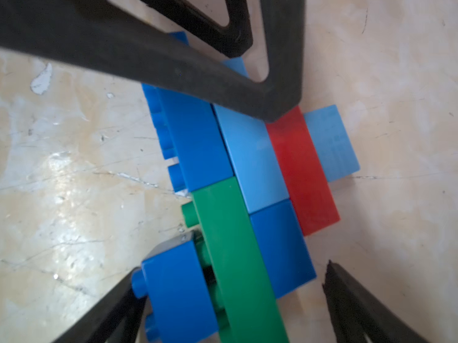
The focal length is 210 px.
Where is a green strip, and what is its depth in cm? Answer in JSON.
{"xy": [257, 328], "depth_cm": 7.7}
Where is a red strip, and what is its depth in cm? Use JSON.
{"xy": [300, 166], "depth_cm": 9.0}
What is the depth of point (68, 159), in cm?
10.4
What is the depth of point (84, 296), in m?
0.10
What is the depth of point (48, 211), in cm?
9.9
